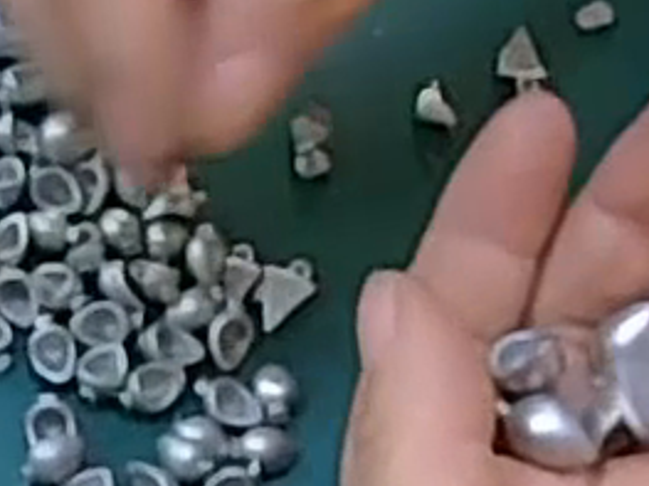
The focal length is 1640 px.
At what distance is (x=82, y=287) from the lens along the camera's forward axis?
26.4 centimetres

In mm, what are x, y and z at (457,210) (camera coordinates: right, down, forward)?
(19, -4, 245)

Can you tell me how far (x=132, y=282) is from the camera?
266mm

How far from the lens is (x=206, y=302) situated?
0.877 feet

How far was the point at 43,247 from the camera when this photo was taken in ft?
0.880

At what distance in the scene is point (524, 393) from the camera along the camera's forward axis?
23.6cm

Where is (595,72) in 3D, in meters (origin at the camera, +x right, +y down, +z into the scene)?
(0.048, -0.030, 0.311)

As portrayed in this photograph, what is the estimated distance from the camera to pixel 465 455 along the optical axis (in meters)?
0.204

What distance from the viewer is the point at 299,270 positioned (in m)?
0.276

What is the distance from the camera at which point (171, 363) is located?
0.853 feet

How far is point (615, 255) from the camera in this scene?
0.245 m
